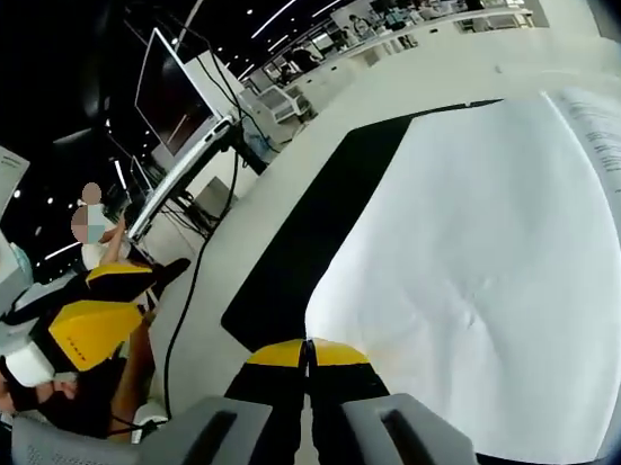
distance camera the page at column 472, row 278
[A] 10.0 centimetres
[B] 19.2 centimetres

[A] 10.0 centimetres

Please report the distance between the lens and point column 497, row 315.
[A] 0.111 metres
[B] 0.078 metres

[B] 0.078 metres

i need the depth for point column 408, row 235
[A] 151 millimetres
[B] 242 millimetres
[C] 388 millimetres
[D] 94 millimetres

[A] 151 millimetres

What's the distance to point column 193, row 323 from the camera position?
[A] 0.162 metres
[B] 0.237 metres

[B] 0.237 metres

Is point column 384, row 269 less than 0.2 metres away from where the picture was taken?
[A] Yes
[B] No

[A] Yes

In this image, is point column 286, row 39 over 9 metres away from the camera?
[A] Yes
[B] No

[B] No

